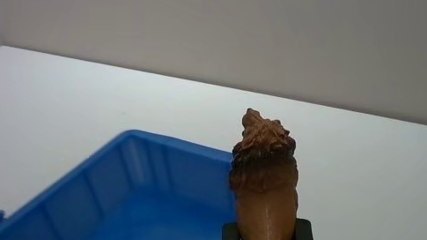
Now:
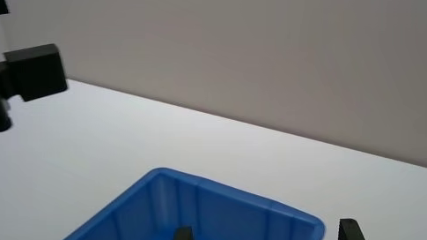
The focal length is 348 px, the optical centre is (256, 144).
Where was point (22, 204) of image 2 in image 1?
[11, 172]
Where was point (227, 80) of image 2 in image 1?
[205, 46]
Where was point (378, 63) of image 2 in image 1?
[347, 17]
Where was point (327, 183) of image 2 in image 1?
[301, 140]
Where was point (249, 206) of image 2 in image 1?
[211, 160]
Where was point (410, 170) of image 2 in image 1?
[384, 123]
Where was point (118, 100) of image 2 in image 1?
[103, 72]
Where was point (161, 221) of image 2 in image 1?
[137, 180]
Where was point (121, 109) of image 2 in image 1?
[106, 81]
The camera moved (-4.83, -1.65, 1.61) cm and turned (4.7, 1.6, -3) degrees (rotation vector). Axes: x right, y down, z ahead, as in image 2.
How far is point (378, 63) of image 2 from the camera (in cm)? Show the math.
Match in image 1: (347, 17)
Lens distortion: small
Corrected for the turn = (347, 17) rotated by (-4.7, -1.6, 3) degrees = (340, 54)
Shift in x = 340 - 378 = -38 px
Pixels from centre = 340 - 256 = 84 px
Depth = (focal length * move right - pixels from centre * move ahead) / shift = (348 * (-4.83) - 84 * 1.61) / (-38) = (-1680.84 - 135.24) / (-38) = -1816.08 / (-38) = 47.8 cm
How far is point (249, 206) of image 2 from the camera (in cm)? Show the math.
Match in image 1: (211, 160)
Lens distortion: small
Corrected for the turn = (211, 160) rotated by (-4.7, -1.6, 3) degrees = (199, 186)
Shift in x = 199 - 249 = -50 px
Pixels from centre = 199 - 256 = -57 px
Depth = (focal length * move right - pixels from centre * move ahead) / shift = (348 * (-4.83) - (-57) * 1.61) / (-50) = (-1680.84 - (-91.77)) / (-50) = -1589.07 / (-50) = 31.8 cm
